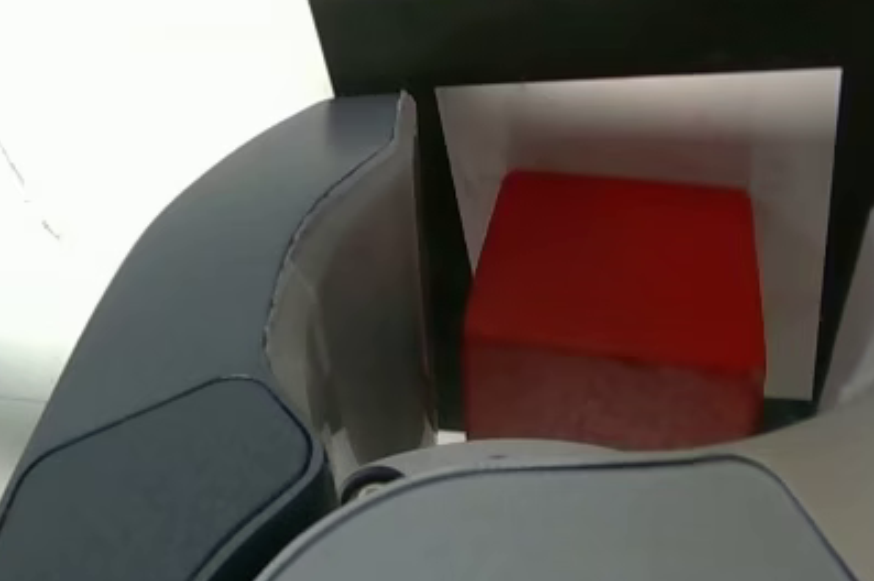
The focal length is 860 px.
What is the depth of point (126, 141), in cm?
17.0
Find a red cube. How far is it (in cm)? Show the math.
Location: (615, 318)
Endpoints: (471, 302), (763, 323)
Apparent size = sqrt((763 - 471)^2 + (323 - 302)^2) = 293 px
Real size: about 4.0 cm
Distance from the camera = focal length * real size / apparent size = 860 * 4.0 / 293 = 11.7 cm
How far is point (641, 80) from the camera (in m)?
0.133
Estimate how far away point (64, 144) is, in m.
0.174
